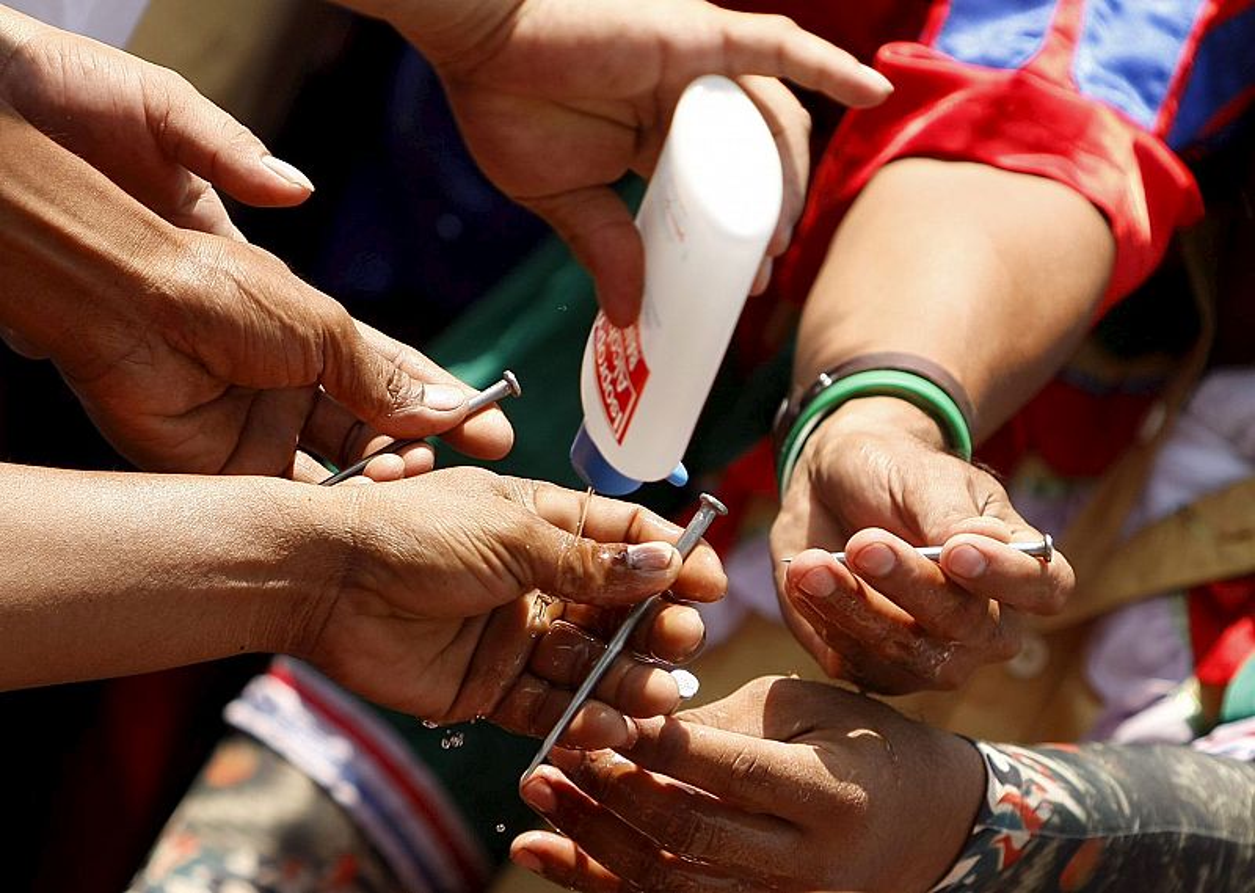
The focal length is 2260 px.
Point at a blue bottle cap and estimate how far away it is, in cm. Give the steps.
Pixel: (607, 471)
Edges: (571, 457), (683, 485)
Apparent size = sqrt((683 - 571)**2 + (485 - 457)**2) = 115 px
Physical size ~ 4.6 cm
Distance = focal length * physical size / apparent size = 2260 * 4.6 / 115 = 90.4 cm
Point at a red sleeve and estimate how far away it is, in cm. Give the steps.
Pixel: (1006, 143)
Edges: (833, 140), (1191, 174)
Apparent size = sqrt((1191 - 833)**2 + (174 - 140)**2) = 360 px
Physical size ~ 16.1 cm
Distance = focal length * physical size / apparent size = 2260 * 16.1 / 360 = 101.1 cm
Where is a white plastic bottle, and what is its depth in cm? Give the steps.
Pixel: (681, 289)
Edges: (612, 493), (744, 94)
Apparent size = sqrt((744 - 612)**2 + (493 - 94)**2) = 420 px
Physical size ~ 15.4 cm
Distance = focal length * physical size / apparent size = 2260 * 15.4 / 420 = 82.9 cm
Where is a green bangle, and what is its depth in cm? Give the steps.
Pixel: (876, 388)
Edges: (793, 424), (953, 399)
Apparent size = sqrt((953 - 793)**2 + (424 - 399)**2) = 162 px
Physical size ~ 6.7 cm
Distance = focal length * physical size / apparent size = 2260 * 6.7 / 162 = 93.5 cm
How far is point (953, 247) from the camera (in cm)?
98.1
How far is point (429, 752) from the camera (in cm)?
106.9
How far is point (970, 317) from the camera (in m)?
0.96
